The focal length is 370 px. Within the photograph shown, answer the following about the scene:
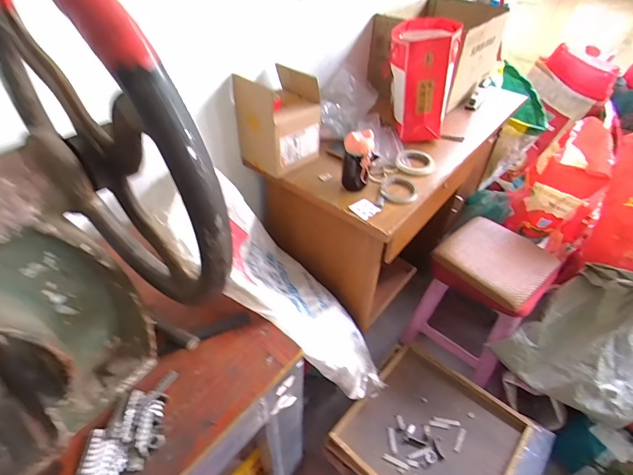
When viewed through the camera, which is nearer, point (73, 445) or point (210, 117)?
point (73, 445)

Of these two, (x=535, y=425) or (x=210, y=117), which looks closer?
(x=210, y=117)

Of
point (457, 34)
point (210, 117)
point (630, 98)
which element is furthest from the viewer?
point (630, 98)

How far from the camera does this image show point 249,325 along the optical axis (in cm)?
63.0

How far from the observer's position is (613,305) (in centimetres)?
108.8

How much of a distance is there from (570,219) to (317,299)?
1.040 meters

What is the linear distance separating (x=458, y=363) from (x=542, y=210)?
0.622 metres

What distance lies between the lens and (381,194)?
0.903 meters

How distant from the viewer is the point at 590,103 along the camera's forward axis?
1720 millimetres

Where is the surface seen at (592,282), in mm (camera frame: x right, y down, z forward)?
(861, 140, 1143)

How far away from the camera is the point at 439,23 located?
1025 millimetres

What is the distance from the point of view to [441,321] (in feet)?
5.179

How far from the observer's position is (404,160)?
1.005 metres

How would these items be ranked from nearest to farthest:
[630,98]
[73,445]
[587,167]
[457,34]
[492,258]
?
[73,445]
[457,34]
[492,258]
[587,167]
[630,98]

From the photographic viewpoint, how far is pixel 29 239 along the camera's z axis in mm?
397

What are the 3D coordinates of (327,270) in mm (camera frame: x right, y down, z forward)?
(34, 102, 1139)

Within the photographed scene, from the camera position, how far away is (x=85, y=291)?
0.490 m

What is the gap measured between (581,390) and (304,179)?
0.957 meters

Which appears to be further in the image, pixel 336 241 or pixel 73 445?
pixel 336 241

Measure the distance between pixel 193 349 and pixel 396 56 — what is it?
2.875 ft

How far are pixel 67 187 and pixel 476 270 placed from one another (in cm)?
107.3

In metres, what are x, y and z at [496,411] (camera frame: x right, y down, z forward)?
(0.519, 0.502, 1.056)

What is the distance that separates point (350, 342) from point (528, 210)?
2.755 feet
